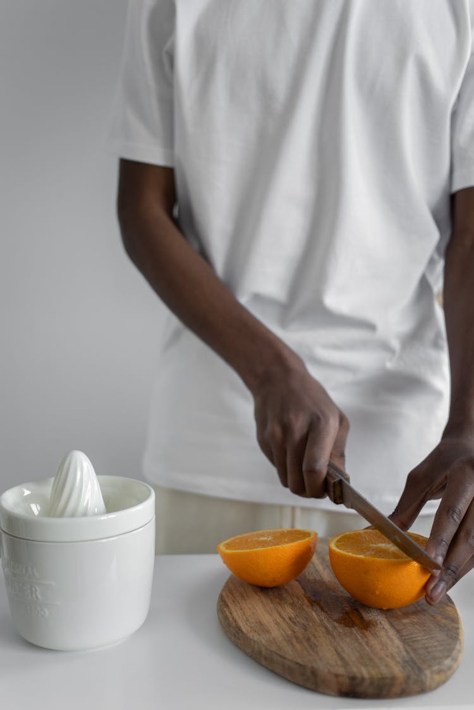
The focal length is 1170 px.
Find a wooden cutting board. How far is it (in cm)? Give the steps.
Position in the image: (341, 636)
Endpoints: (217, 608), (458, 659)
Size in pixels = √((458 - 217)² + (659 - 608)²) = 246 px
Real size ≈ 18.8 cm
Depth = focal length × real size / size in pixels = 1170 × 18.8 / 246 = 89.4 cm
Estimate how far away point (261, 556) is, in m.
0.948
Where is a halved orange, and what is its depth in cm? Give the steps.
Position in the image: (376, 568)
Endpoints: (329, 544), (423, 592)
Size in pixels = √((423 - 329)² + (592 - 544)²) = 106 px
Real size ≈ 8.4 cm
Depth = focal length × real size / size in pixels = 1170 × 8.4 / 106 = 92.7 cm
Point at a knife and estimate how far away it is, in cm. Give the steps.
Position in the image: (374, 516)
Endpoints: (327, 475), (440, 568)
Size in pixels = √((440 - 327)² + (568 - 475)²) = 146 px
Real size ≈ 11.8 cm
Depth = focal length × real size / size in pixels = 1170 × 11.8 / 146 = 94.6 cm
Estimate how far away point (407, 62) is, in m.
1.160
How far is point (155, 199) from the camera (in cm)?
124.9
